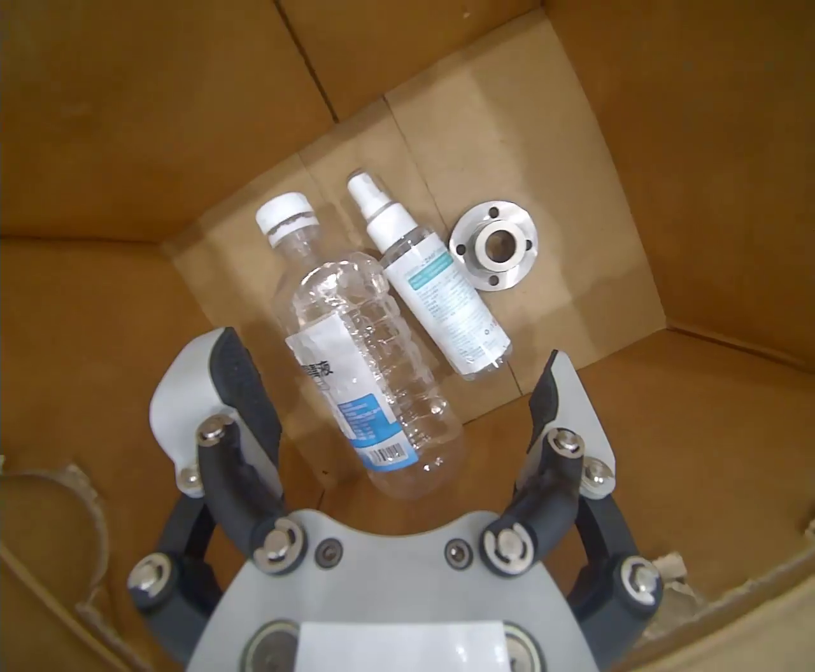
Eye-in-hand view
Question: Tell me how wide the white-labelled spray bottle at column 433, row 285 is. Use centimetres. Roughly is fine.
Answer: 4 centimetres.

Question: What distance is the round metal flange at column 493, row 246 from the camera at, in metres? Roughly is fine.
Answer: 0.20 metres.

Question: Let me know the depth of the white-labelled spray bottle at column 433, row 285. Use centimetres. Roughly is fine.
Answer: 17 centimetres.

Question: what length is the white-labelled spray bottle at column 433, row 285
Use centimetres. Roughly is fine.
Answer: 15 centimetres.

